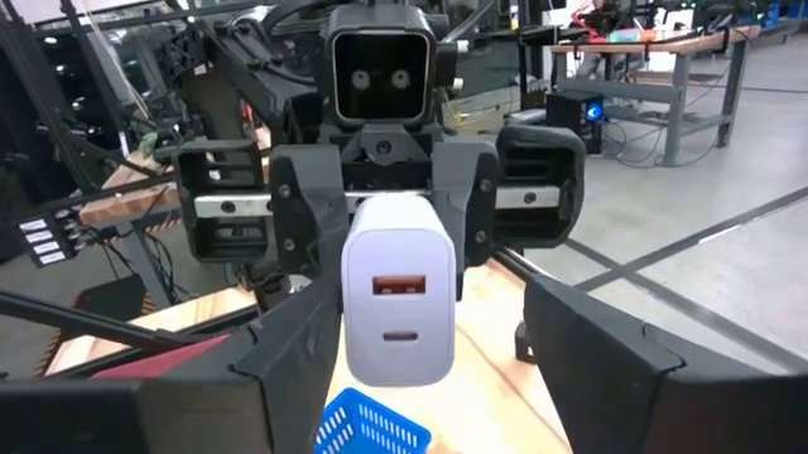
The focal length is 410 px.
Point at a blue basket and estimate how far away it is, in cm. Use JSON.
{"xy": [362, 429], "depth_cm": 43.7}
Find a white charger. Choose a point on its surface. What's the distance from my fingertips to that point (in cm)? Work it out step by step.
Where the fingertips would meet: pixel (442, 293), depth ≈ 10.9 cm
White charger: pixel (399, 266), depth ≈ 9.4 cm
Forward = object depth - fingertip depth = 9.4 - 10.9 = -1.5 cm
Right of the fingertips ≈ -1.1 cm
Down from the fingertips ≈ -0.9 cm
Total distance = √(forward² + right² + down²) = √((-1.5)² + (-1.1)² + (-0.9)²) = 2.1 cm
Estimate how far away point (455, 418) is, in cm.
44.7
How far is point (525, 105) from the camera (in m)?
4.469
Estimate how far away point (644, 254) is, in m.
2.112
